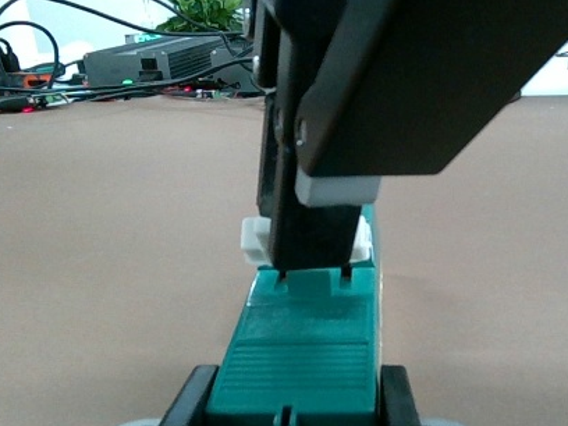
Estimate how far from the lens the surface at column 224, row 254 is. Answer: 11.0 inches.
From this vantage point, how far off is the surface at column 276, row 84? Answer: 5.3 inches.
i need the depth for the surface at column 518, row 404 Answer: 6.4 inches.
What's the depth of the surface at column 421, row 84 in this frame? Answer: 3.6 inches.
